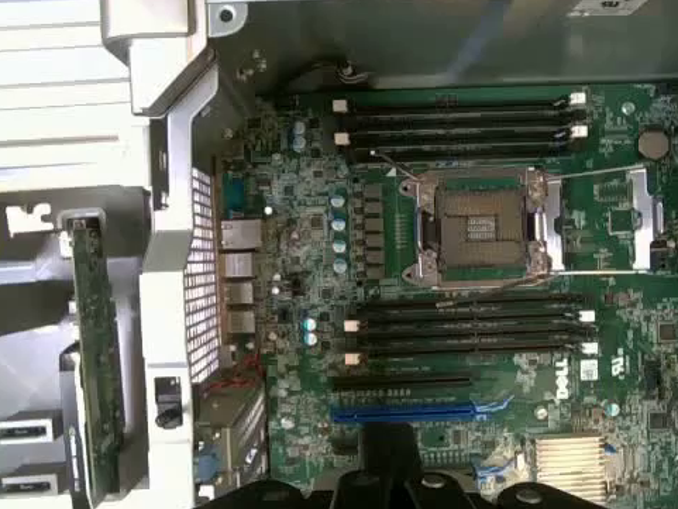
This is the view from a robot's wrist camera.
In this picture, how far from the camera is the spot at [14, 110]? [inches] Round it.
15 in
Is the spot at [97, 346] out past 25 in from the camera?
No
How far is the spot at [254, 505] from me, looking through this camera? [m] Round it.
0.10 m
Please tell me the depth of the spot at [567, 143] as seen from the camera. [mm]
347 mm
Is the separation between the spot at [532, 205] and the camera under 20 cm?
No
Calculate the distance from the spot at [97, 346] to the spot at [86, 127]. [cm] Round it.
16 cm
